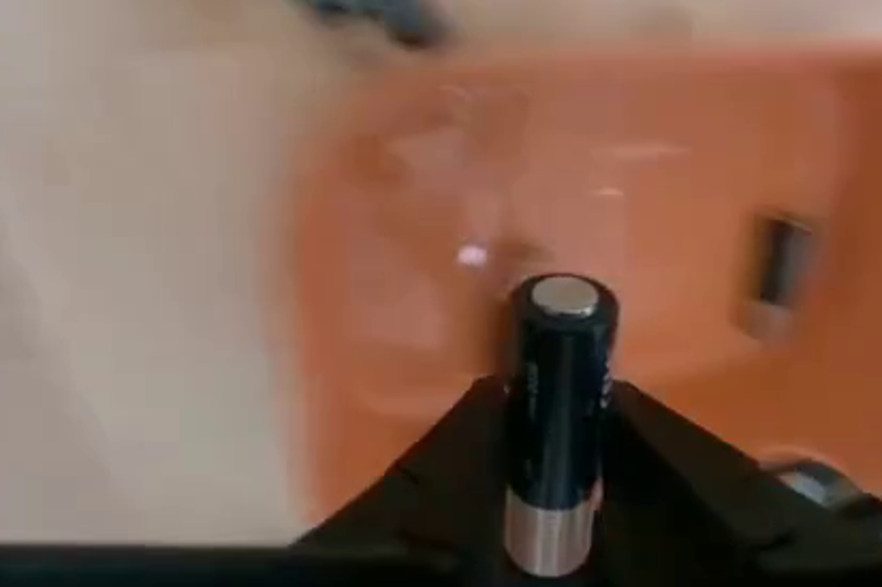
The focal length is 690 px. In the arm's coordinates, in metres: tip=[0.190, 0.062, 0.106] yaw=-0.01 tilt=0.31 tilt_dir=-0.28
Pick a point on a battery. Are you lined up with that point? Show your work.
Battery: at (564, 308)
Where the gripper would land: (413, 190)
Error right in the picture ≈ -0.005 m (as if seen from straight overhead; perspective puts the point's pixel right of the landing spot)
Error up in the picture ≈ 0.024 m (as if seen from straight overhead; perspective puts the point's pixel below the landing spot)
Picture right, in the arm's axes = (cos(yaw), sin(yaw)) = (cos(-0.01), sin(-0.01)) = (1.000, -0.010)
Picture up, in the arm's axes = (-sin(yaw), cos(yaw)) = (0.010, 1.000)
Move = error right * picture right + error up * picture up = -0.005 * (1.000, -0.010) + 0.024 * (0.010, 1.000) = (-0.005, 0.024) m
Goal = tip + move = (0.190, 0.062) + (-0.005, 0.024) = (0.185, 0.086) m
Length of the move = sqrt((-0.005)^2 + 0.024^2) = 0.025 m
Lined up (within 0.02 m)? 0.025 >= 0.02, so no
